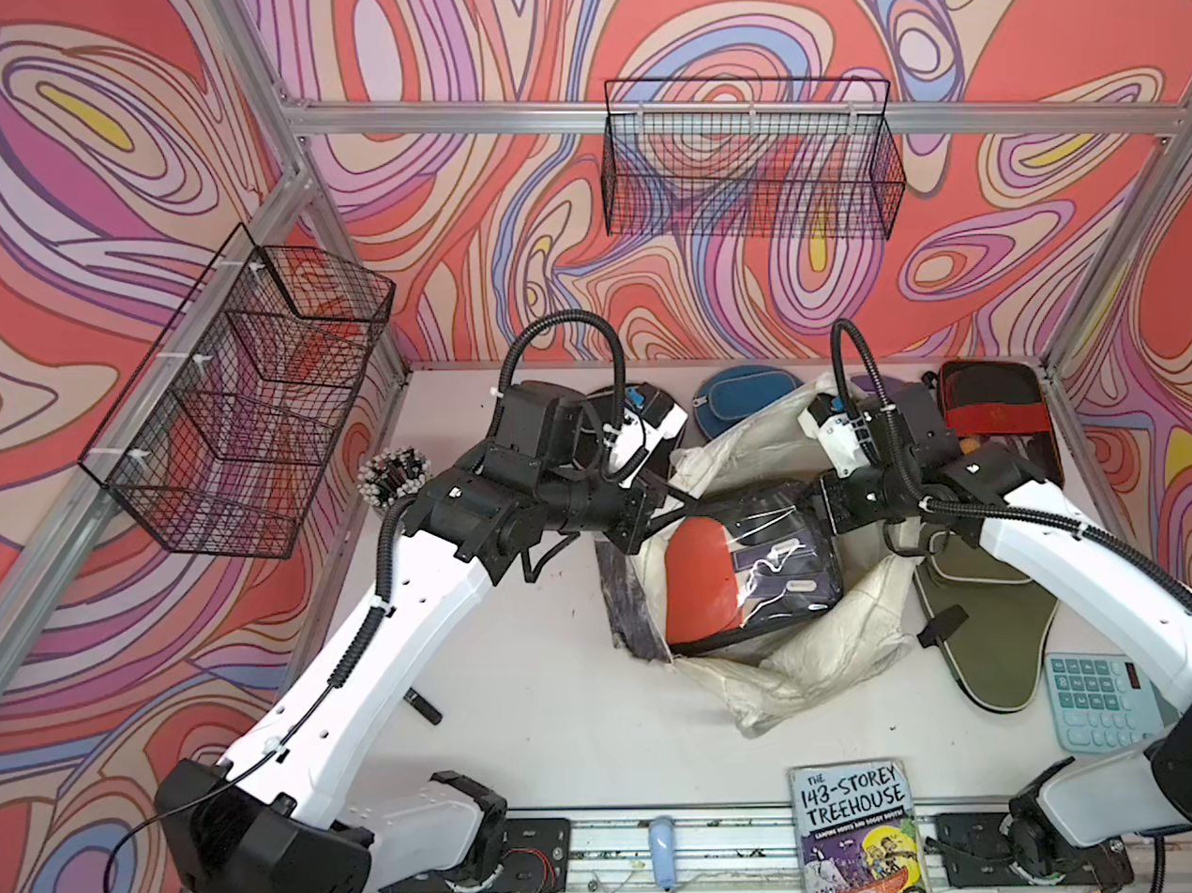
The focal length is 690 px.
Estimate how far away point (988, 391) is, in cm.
115.0
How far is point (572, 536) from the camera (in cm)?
63.9
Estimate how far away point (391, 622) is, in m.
0.448
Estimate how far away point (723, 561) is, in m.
0.828
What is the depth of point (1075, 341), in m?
1.198
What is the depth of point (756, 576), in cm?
79.9
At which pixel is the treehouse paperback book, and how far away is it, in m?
(860, 822), 0.746 m
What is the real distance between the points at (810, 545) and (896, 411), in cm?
23.3
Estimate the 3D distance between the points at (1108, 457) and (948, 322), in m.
0.338
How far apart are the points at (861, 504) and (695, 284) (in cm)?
57.7
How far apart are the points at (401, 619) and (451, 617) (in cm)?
3.6
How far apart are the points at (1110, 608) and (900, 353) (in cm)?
81.4
